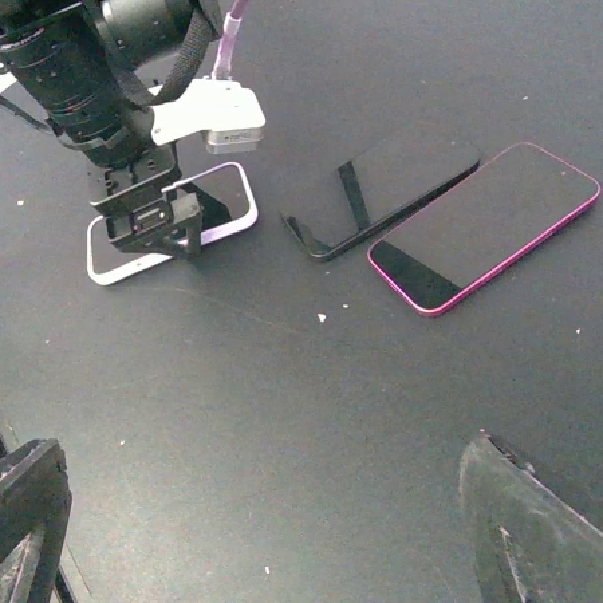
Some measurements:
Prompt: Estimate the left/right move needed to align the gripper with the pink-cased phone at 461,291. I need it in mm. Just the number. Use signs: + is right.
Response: 128

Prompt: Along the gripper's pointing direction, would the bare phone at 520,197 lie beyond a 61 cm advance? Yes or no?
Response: no

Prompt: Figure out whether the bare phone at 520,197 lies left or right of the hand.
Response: right

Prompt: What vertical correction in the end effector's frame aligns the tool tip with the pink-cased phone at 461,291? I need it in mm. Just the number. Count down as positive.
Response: 79

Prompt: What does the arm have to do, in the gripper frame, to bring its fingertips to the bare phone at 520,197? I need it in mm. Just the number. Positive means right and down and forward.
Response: [177, 31, 276]

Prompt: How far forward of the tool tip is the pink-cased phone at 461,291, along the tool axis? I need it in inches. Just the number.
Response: 9.0

